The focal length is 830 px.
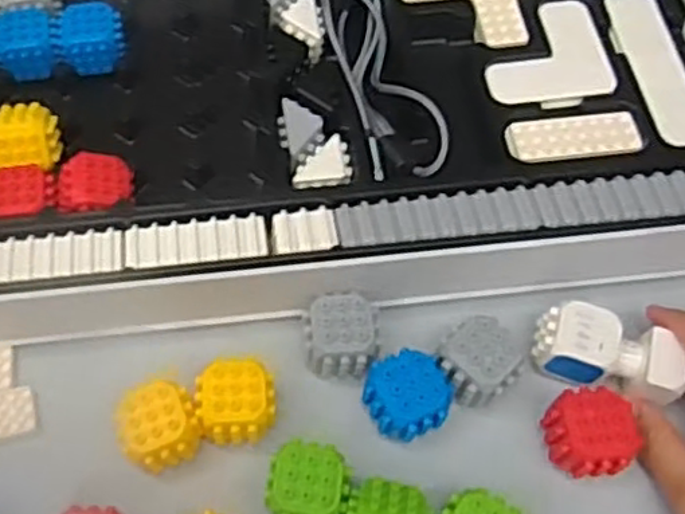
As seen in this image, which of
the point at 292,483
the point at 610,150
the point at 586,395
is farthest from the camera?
the point at 610,150

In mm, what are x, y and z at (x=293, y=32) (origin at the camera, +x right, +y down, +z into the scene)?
(-29, -129, 476)

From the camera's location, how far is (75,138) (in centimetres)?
47.3

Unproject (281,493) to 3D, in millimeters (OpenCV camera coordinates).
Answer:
(-28, 103, 366)

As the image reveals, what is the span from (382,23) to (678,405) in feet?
0.852

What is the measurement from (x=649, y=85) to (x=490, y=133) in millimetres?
90

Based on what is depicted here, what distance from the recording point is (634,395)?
42.5 centimetres

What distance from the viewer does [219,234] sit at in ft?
1.330

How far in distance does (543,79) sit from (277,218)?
16.6 cm

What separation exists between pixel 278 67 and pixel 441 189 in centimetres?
11.4

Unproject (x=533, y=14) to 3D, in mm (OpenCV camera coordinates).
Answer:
(107, -139, 487)

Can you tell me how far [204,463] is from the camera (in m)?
0.399

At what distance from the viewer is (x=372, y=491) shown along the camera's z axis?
0.370 metres

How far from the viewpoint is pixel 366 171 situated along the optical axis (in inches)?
17.17

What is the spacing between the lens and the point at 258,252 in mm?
403

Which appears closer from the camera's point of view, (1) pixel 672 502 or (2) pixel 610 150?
(1) pixel 672 502

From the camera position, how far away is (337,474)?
14.64 inches

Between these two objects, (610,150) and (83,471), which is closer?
(83,471)

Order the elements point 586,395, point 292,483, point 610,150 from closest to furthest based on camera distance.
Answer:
1. point 292,483
2. point 586,395
3. point 610,150

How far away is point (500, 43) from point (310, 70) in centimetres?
10.8

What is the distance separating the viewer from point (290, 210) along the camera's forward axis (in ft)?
1.367

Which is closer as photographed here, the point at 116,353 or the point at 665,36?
the point at 116,353

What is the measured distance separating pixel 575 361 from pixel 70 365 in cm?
24.9
